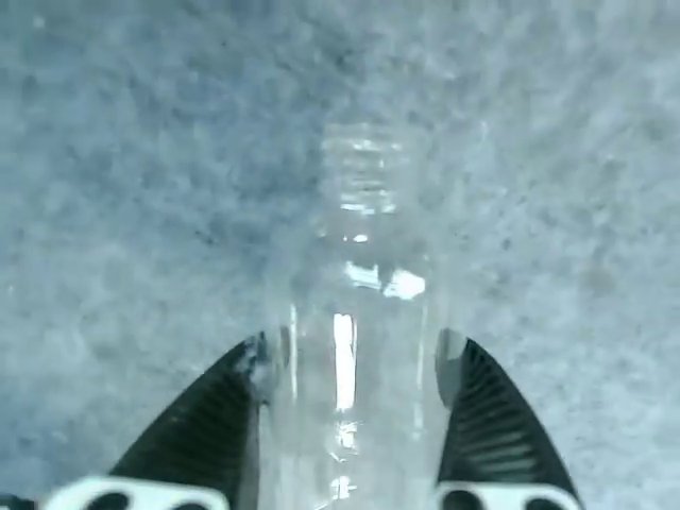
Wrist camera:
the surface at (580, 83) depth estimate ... 11.9cm.
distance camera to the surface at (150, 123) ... 12.1cm.
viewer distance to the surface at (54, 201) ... 12.8cm.
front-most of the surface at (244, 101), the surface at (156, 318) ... The surface at (244, 101).
